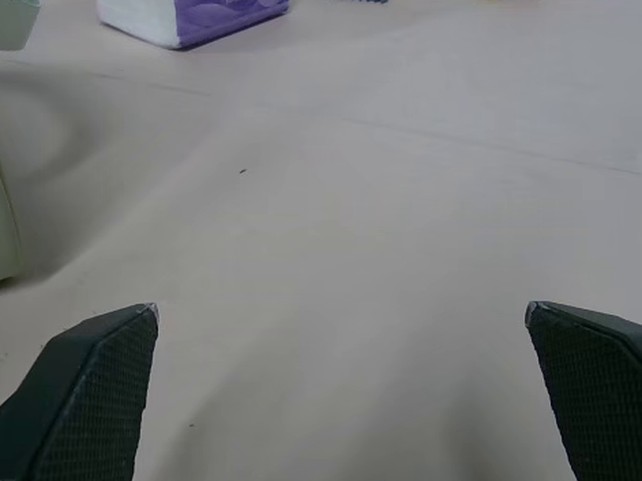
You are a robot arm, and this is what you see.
Q: What depth would a depth sensor at the camera report for the surface at (341, 360)? Measure in cm.
A: 15.9 cm.
Q: What depth would a depth sensor at the camera report for the surface at (326, 278)? Measure in cm.
A: 18.6 cm.
Q: What depth would a depth sensor at the camera report for the surface at (577, 433)? Measure in cm.
A: 8.6 cm.
Q: What depth would a depth sensor at the camera report for the surface at (267, 461)? Measure in cm.
A: 13.5 cm.
